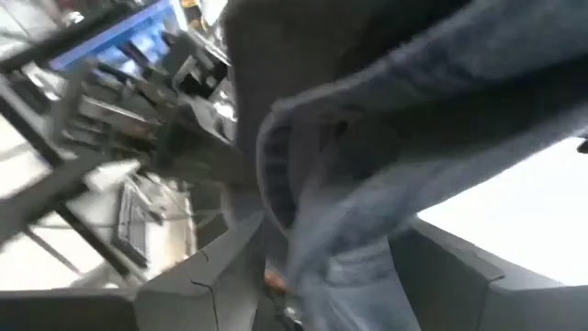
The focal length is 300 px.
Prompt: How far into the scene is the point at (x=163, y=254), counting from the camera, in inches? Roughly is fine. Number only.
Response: 47

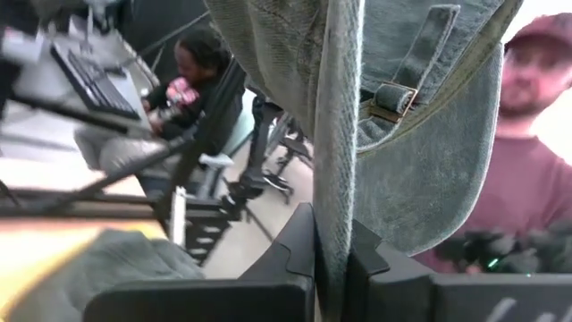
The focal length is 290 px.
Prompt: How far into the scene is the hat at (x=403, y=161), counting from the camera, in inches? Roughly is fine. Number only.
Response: 6

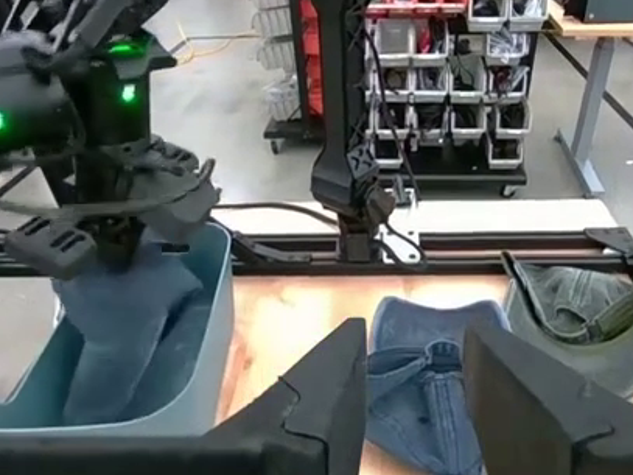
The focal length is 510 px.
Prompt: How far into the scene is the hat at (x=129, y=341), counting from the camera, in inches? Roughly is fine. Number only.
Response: 19

